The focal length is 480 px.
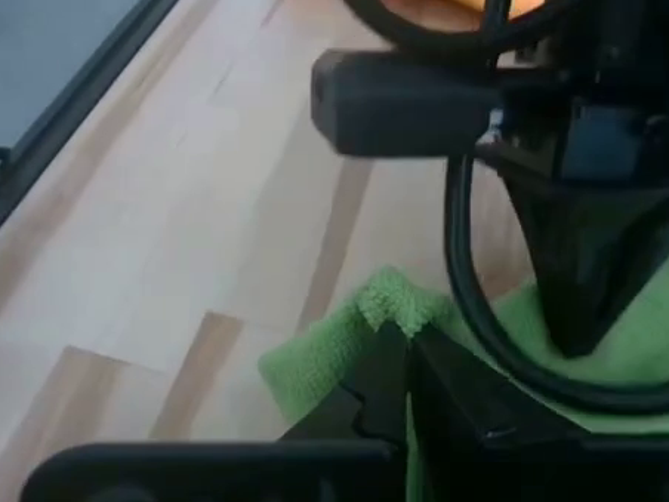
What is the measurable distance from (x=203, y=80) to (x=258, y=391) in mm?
165

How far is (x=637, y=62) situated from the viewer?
4.48 inches

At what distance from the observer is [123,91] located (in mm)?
246

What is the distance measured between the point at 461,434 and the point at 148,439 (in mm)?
127

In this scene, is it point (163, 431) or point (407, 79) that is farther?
point (163, 431)

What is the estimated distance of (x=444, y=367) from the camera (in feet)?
0.260

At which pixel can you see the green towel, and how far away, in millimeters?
(385,302), 121 millimeters

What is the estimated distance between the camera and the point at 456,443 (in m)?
0.068

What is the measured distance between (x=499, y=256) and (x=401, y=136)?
0.105 metres

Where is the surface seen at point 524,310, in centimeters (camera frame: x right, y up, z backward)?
(7.1, -2.2, -17.5)

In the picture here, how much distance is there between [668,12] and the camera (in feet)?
0.352

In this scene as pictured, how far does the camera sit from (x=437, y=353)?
3.35 inches

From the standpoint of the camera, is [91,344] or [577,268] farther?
[91,344]

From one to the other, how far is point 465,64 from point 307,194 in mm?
113

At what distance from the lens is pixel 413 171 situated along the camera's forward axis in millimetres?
218

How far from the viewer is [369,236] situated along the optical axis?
199mm

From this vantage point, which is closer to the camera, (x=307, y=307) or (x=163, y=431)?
(x=163, y=431)

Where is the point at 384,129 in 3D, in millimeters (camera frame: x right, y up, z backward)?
(11, 26, -104)
